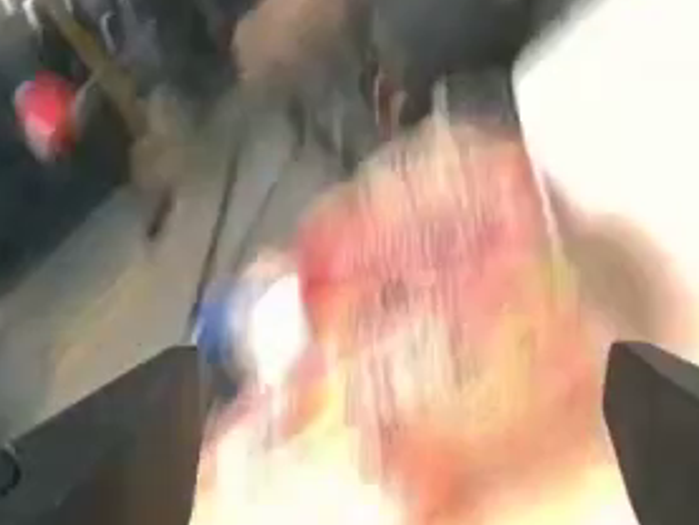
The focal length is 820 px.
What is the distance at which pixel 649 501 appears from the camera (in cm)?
9.6

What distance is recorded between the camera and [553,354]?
1.229 feet

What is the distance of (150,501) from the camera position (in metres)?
0.083

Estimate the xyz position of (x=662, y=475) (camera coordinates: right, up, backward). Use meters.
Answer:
(0.035, -0.024, -0.093)

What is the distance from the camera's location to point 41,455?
2.85 inches

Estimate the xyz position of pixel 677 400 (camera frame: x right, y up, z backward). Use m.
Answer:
(0.036, -0.015, -0.089)

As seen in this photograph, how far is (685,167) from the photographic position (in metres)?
0.496

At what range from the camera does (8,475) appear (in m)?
0.068

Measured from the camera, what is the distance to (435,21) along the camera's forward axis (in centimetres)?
53.0

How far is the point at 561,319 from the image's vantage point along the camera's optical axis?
374mm

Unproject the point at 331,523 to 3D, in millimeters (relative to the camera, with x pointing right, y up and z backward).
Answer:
(-9, -128, -405)

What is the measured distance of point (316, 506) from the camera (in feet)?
1.320
